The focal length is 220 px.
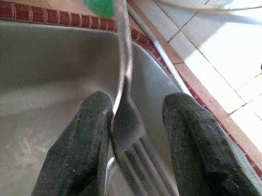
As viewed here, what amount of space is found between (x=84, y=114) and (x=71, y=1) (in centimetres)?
28.0

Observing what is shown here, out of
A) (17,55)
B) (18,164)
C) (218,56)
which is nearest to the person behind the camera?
(17,55)

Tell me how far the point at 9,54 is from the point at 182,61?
32.1 centimetres

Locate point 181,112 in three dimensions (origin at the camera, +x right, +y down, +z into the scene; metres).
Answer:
(0.017, 0.005, 0.077)

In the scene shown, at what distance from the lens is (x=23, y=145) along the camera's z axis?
1.005 ft

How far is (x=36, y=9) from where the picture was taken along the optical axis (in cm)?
23.9

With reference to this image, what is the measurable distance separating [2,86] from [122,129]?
9.78 inches

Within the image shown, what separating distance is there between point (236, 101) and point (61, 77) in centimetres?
31.8

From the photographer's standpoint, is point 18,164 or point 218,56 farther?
point 218,56

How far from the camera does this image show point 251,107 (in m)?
0.405

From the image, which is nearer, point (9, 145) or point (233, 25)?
point (9, 145)

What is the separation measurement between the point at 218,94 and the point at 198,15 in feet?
0.513

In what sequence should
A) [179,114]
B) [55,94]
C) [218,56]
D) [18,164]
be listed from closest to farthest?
[179,114], [18,164], [55,94], [218,56]

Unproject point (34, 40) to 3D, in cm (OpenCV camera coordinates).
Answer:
(-11.7, -7.0, 25.6)

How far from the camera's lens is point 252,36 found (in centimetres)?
38.2

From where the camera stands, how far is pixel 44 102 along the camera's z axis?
0.358 meters

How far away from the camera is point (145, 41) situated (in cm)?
40.0

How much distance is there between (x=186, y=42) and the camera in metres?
0.445

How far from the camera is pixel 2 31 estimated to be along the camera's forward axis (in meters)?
0.213

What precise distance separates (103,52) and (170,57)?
0.130 m

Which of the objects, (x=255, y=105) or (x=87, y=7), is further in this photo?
(x=255, y=105)

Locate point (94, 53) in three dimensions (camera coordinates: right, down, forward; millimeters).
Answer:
(-63, -76, 368)

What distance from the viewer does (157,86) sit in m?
0.395
